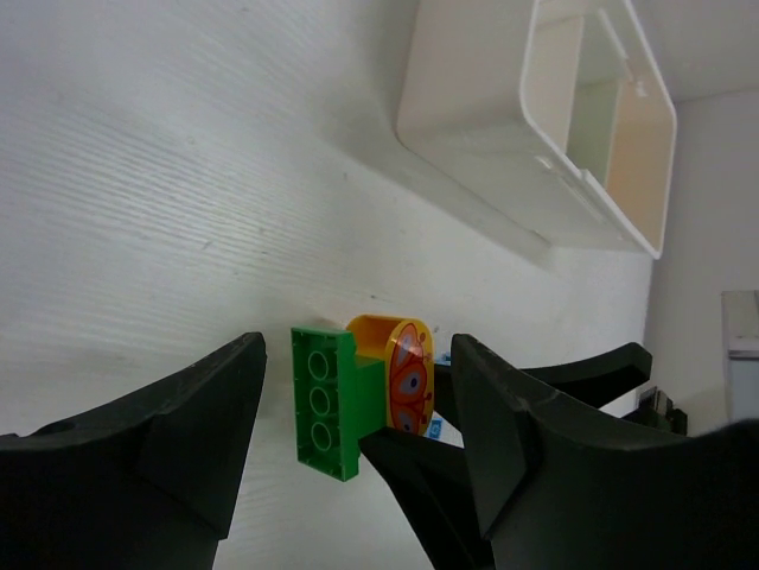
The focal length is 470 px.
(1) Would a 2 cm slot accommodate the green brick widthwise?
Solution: no
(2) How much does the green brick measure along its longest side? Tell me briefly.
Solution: About 6.4 cm.
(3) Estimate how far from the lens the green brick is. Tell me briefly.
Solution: Somewhere near 19.1 cm.
